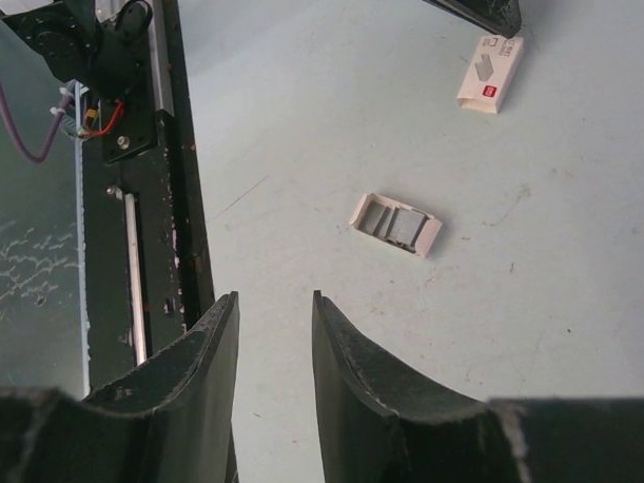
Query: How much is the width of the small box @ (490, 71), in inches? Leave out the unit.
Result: 1.2
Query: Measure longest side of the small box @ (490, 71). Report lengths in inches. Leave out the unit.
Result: 2.2
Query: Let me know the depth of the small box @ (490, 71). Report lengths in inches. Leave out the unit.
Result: 13.3
